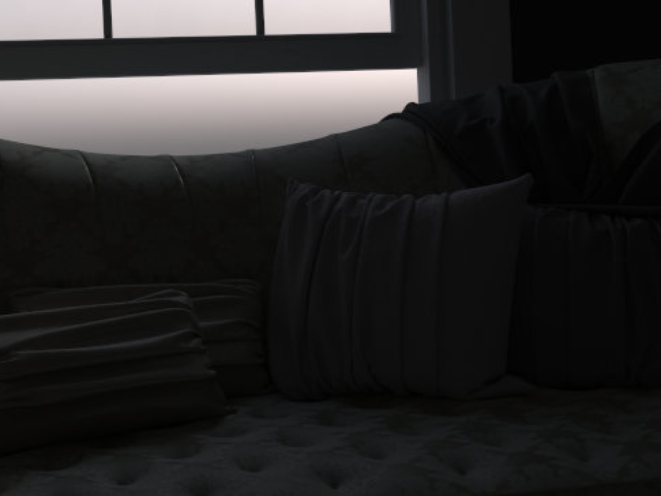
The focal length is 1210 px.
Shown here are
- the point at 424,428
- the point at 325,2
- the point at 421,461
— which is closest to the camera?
the point at 421,461

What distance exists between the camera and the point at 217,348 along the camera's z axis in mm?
2463

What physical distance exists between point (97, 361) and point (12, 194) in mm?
604

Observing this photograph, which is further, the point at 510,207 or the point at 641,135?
the point at 641,135

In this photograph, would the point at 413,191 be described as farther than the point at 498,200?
Yes

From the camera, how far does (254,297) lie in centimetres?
258

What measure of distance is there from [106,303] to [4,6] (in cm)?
109

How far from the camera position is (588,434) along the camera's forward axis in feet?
6.87

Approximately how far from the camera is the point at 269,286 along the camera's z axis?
2686 mm

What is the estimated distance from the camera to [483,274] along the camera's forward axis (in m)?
2.44

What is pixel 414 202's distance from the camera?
8.38 feet

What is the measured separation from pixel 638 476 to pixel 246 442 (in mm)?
639

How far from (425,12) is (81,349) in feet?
5.58

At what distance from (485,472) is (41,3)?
1.90 metres

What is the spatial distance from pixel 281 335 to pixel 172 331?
0.33 meters

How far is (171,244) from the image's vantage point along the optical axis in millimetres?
2647

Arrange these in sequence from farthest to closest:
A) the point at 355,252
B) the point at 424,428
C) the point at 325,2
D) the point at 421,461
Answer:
the point at 325,2 > the point at 355,252 > the point at 424,428 > the point at 421,461

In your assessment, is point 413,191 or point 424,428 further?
point 413,191

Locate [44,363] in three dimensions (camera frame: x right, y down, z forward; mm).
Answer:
(-495, 200, 2077)

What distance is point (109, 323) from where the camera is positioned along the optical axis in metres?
2.21

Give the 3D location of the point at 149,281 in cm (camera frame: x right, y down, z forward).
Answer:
(-40, 7, 262)

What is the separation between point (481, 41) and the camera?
11.3ft

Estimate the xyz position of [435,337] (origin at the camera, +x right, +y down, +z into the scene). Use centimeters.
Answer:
(20, 17, 238)
